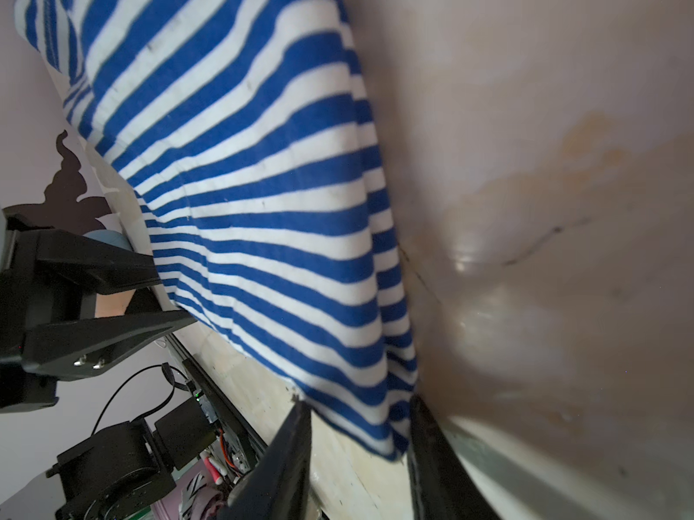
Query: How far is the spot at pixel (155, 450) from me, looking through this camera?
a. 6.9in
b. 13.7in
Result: b
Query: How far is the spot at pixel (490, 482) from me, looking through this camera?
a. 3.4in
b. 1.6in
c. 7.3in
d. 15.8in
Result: a
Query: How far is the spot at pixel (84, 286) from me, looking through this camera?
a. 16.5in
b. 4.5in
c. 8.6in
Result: c
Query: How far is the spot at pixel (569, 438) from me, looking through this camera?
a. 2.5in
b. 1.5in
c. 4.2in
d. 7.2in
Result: a
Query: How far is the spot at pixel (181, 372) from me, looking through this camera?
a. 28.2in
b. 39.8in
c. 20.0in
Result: c
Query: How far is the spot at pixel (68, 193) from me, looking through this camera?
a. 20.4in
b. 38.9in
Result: a
